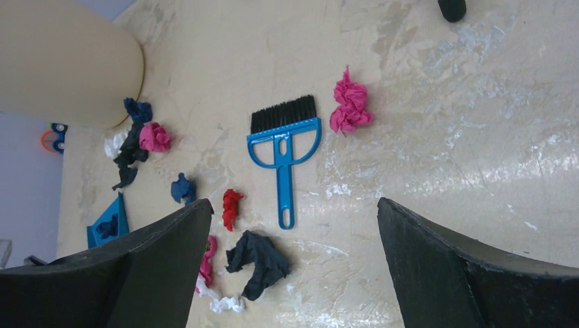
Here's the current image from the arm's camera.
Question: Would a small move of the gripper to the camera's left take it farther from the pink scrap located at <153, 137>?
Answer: no

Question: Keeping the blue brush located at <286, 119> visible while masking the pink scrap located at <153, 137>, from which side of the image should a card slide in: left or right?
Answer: left

